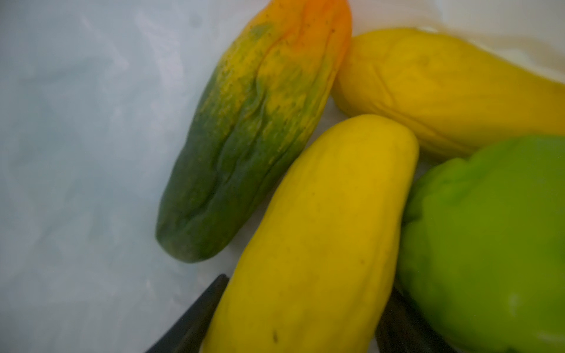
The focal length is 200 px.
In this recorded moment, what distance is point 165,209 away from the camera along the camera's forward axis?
0.09 meters

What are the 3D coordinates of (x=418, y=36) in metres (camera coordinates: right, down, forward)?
(0.049, -0.052, 0.080)

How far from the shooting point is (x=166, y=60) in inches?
5.71

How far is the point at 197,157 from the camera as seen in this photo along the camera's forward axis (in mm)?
77

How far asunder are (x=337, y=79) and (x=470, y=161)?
0.06 meters

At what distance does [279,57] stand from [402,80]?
1.85 inches

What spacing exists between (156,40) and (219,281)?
17.4 centimetres

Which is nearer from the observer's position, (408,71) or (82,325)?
(408,71)

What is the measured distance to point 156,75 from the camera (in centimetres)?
14.1

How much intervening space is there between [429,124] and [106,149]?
176mm

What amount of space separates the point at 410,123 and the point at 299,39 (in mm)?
52

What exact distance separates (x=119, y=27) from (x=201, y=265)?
189mm

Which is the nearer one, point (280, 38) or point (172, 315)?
point (280, 38)

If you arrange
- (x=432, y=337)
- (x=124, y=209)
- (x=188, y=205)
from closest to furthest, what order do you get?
(x=432, y=337) < (x=188, y=205) < (x=124, y=209)

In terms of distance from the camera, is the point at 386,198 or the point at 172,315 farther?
the point at 172,315

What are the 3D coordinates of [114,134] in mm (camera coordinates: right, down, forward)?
(-119, -22, 127)

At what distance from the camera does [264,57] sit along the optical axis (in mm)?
74

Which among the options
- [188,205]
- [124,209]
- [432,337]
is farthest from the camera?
[124,209]

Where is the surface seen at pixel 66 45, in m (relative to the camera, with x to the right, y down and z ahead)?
(-0.182, -0.092, 0.154)

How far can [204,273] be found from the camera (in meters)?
0.10

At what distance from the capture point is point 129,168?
0.12 meters

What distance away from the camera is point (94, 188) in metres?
0.12

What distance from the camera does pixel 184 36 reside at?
0.498 feet
